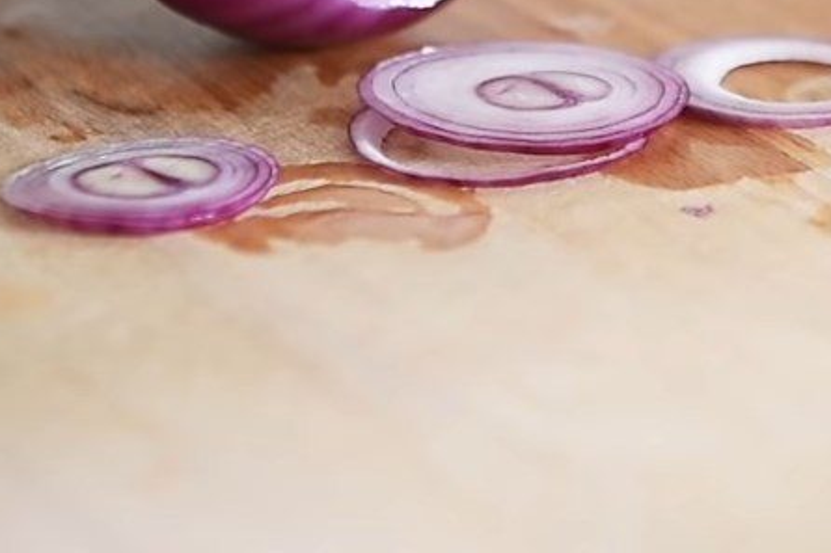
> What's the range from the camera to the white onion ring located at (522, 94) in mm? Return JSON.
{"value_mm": 485}
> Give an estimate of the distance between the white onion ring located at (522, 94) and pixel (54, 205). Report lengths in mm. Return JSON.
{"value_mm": 65}
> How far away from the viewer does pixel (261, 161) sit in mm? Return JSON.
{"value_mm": 467}
